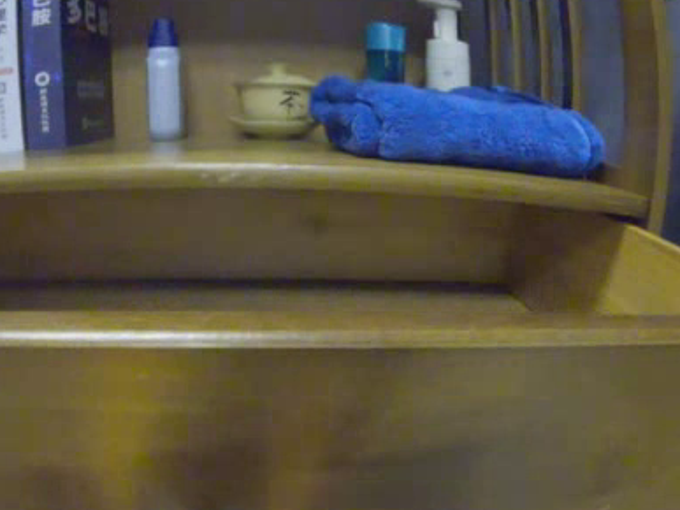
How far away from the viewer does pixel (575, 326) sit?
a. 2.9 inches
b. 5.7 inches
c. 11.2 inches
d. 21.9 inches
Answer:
b
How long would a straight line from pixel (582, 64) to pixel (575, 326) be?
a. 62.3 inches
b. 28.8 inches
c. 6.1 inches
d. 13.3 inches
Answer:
d
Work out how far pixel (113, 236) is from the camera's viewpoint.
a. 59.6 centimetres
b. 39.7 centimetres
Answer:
b
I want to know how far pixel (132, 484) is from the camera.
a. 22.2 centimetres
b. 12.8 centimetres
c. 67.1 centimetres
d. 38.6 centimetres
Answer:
b
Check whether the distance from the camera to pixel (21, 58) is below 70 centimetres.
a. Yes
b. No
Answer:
a
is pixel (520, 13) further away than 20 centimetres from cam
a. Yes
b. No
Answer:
a
